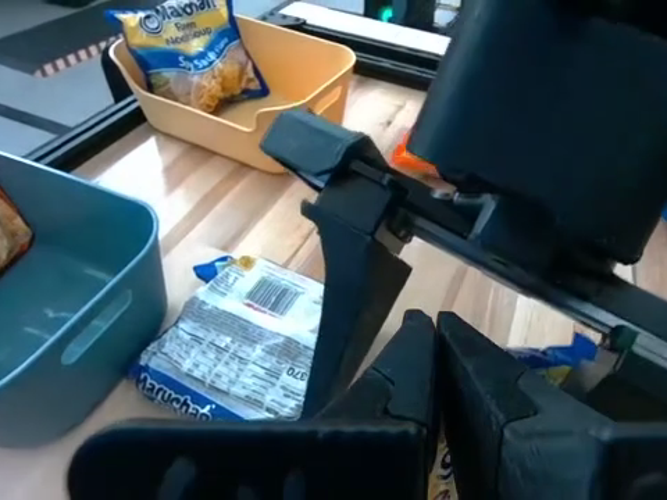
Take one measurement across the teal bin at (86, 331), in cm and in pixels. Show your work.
Physical span ≈ 15.7 cm
Edge pixels: (42, 443), (73, 178)
Span in pixels = √((73 − 42)² + (443 − 178)²) = 267 px
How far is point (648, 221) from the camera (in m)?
0.11
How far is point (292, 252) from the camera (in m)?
0.37
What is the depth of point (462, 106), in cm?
10.9
